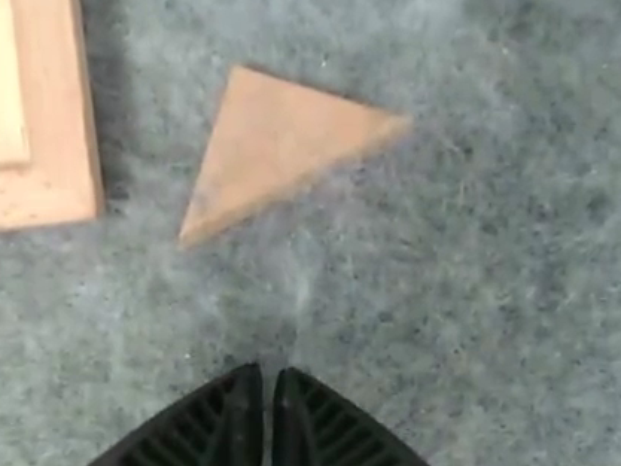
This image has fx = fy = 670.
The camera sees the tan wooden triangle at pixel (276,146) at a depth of 5.1 in.
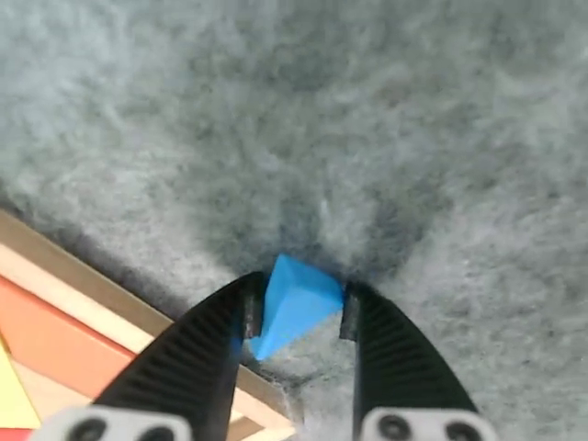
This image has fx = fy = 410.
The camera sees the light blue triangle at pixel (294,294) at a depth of 4.2 in.
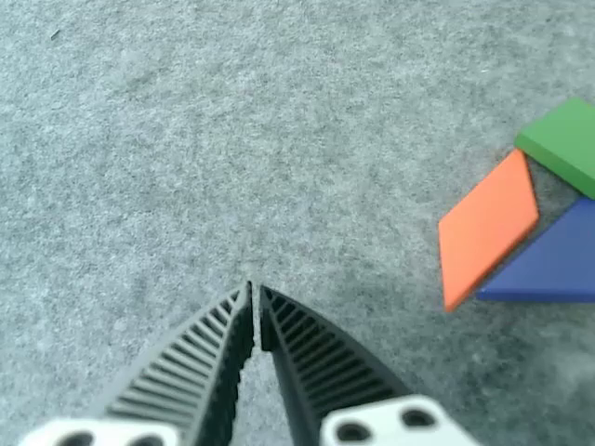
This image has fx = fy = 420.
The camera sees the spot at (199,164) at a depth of 8.4 in.
